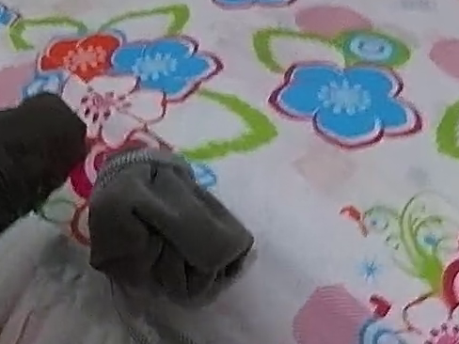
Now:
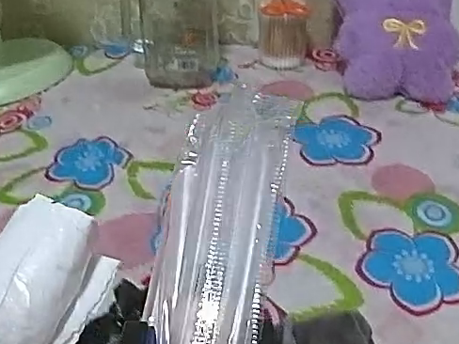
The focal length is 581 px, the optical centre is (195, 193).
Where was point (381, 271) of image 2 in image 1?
[301, 102]
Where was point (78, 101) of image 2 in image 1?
out of view
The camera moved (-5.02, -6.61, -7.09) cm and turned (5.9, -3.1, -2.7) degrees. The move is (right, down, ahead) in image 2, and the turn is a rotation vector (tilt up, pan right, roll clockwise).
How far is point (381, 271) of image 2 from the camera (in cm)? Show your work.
Same point in image 1: (301, 102)
Lens distortion: too large to triangulate
Depth: about 37.3 cm
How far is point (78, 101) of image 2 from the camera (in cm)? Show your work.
Same point in image 1: out of view, so can't triangulate
Depth: about 61.0 cm
